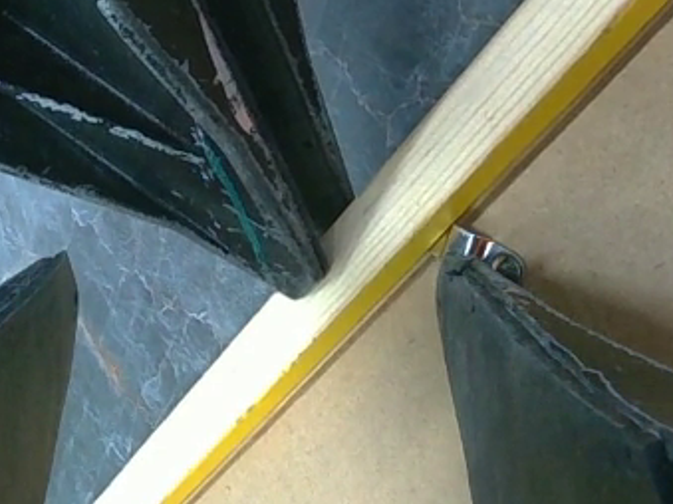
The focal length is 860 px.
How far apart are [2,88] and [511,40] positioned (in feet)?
0.282

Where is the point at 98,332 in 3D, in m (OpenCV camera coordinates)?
(-0.077, 0.025, 0.272)

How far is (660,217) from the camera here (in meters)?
0.132

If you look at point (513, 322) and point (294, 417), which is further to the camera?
point (294, 417)

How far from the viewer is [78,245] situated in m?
0.284

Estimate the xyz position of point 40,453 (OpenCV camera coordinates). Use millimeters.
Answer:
(-43, 29, 123)

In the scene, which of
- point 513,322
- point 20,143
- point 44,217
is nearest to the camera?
point 513,322

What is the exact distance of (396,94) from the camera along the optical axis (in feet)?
0.602

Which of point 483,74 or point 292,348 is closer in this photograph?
point 483,74

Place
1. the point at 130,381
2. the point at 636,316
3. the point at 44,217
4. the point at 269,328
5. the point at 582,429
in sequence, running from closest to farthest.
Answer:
the point at 582,429, the point at 636,316, the point at 269,328, the point at 130,381, the point at 44,217

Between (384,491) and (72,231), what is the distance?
0.162m

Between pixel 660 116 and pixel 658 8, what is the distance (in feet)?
0.053

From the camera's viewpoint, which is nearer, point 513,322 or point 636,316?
point 513,322

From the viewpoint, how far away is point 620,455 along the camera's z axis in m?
0.078

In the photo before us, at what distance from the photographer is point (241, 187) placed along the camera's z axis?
0.150 m

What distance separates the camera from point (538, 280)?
14.7 cm

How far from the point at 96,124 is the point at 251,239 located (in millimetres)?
36

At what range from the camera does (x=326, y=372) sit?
7.14 inches

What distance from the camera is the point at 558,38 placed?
13.4cm

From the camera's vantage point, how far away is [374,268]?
161 mm

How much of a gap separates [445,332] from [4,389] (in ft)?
0.240

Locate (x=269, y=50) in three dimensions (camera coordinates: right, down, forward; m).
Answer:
(-0.012, -0.035, 0.146)

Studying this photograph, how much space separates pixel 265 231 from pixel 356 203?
0.019m
